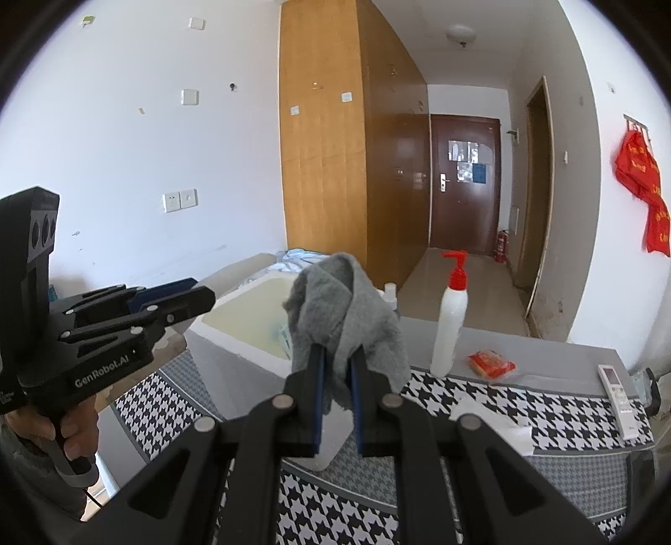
* **lens-to-orange packet at [491, 363] distance:** 35 centimeters.
* **camera range to the spot at [363, 305]:** 12 centimeters.
* **distance camera to the houndstooth tablecloth at [524, 403]:** 28 centimeters.
* **shallower of the grey cloth at [348, 310] and the spot at [420, 206]:** The grey cloth at [348, 310].
* **depth of the spot at [226, 313]:** 29 centimeters.
* **the spot at [459, 222] depth estimate:** 334 centimeters.
* **the spot at [500, 98] camera depth:** 228 centimeters.
